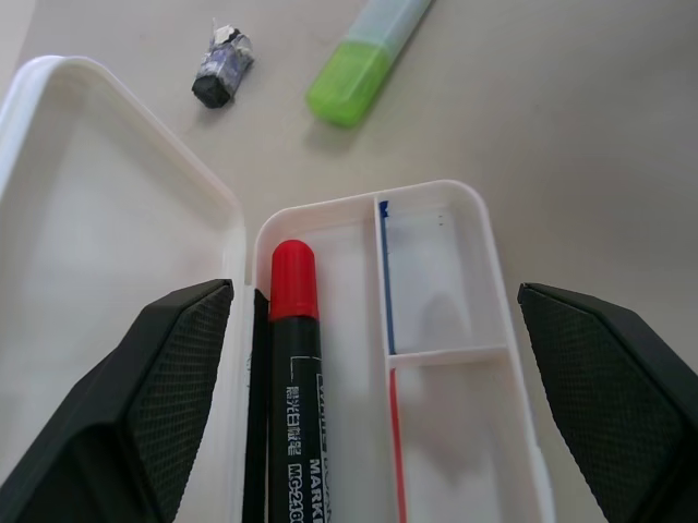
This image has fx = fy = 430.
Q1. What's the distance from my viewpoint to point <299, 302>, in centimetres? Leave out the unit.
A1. 15.8

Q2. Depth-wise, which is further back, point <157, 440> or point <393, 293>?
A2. point <393, 293>

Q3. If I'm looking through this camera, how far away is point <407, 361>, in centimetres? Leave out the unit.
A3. 14.5

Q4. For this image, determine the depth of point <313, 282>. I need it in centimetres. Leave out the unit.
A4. 16.5

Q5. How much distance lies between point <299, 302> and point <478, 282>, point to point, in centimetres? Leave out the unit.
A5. 6.5

